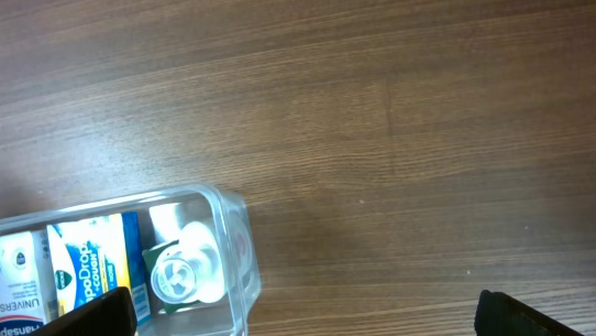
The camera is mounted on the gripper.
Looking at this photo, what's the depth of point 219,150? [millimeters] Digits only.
369
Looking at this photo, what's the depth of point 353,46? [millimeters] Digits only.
351
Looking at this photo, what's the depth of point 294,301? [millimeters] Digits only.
352
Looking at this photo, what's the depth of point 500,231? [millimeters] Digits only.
324
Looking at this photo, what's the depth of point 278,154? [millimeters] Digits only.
359
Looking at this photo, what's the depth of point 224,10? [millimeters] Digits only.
373
